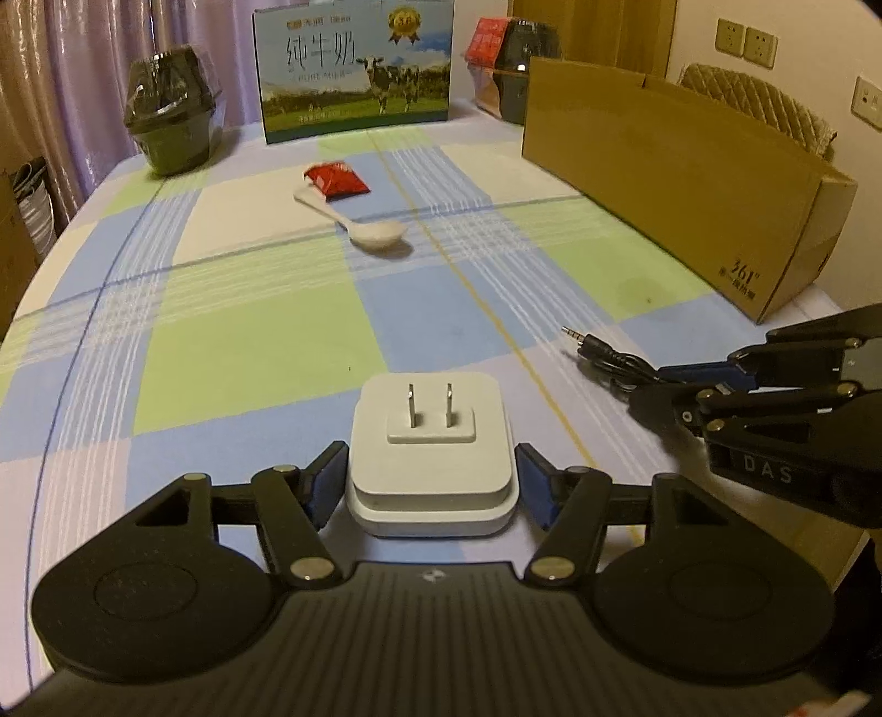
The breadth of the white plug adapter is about 6 cm.
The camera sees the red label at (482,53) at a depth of 52 cm.
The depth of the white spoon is 29 cm.
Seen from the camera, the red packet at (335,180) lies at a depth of 35 cm.
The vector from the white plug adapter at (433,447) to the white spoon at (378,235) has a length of 20 cm.
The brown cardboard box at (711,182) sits 24 cm from the camera.
